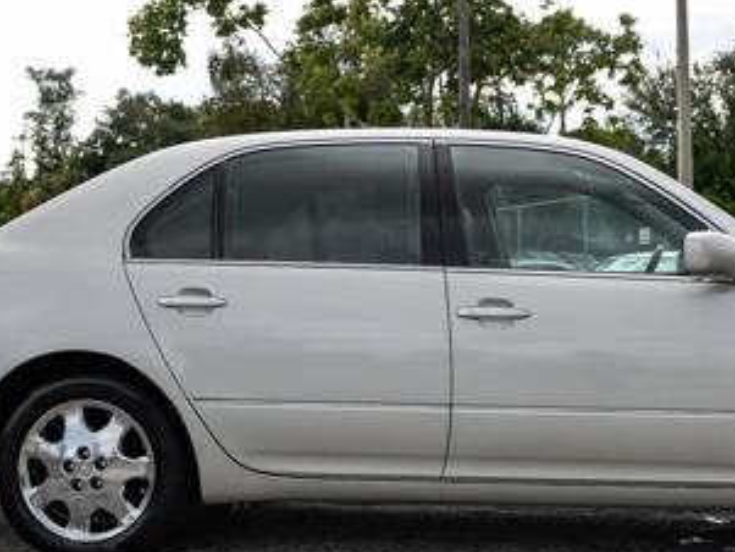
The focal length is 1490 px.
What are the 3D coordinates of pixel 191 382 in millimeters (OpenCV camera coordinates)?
(-620, 377, 5333)

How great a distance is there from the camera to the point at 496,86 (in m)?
35.4

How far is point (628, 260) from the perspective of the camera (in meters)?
5.24

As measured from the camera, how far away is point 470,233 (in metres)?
5.36

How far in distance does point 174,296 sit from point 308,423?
67 centimetres

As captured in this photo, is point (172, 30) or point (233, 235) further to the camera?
point (172, 30)

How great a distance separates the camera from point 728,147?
3667 cm

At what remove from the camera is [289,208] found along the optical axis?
18.1 feet

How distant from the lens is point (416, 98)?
35.7 m

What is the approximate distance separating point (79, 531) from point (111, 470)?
0.25 metres

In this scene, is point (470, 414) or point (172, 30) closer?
point (470, 414)

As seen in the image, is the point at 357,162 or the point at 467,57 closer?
the point at 357,162

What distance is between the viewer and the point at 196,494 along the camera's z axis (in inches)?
216

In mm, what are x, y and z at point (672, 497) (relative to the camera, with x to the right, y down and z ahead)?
(1060, 768, 5105)

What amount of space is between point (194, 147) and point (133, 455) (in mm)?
1207

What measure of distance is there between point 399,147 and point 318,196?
0.35 metres

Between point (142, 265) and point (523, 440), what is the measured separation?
4.98ft

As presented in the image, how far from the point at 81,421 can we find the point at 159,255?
66 cm

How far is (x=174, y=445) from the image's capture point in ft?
17.5

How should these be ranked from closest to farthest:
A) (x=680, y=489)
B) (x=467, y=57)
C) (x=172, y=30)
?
(x=680, y=489), (x=467, y=57), (x=172, y=30)

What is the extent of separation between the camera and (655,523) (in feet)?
20.3

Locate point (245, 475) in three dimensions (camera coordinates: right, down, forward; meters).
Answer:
(-0.43, 0.71, 5.34)

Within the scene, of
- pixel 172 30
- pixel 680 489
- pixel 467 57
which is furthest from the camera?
pixel 172 30
